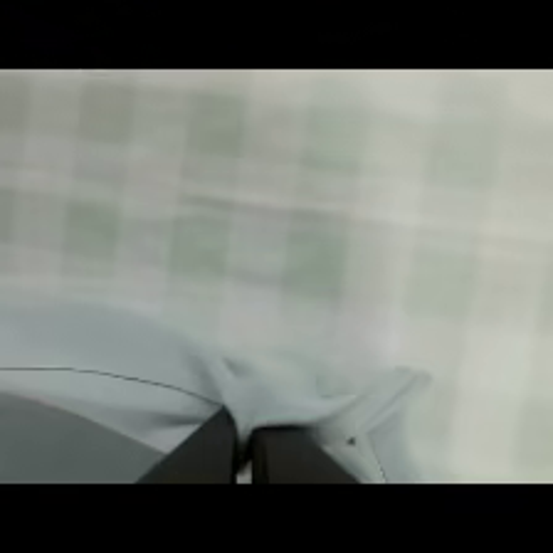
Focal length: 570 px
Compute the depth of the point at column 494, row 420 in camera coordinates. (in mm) The depth is 354 mm.
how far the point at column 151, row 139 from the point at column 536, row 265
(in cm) Straight line: 26.2 cm.
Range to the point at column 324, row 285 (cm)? Its depth is about 37.2 cm.
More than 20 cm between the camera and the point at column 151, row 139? yes
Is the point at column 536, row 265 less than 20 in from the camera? yes
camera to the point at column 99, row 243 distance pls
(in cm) Looks like 40.0 cm.
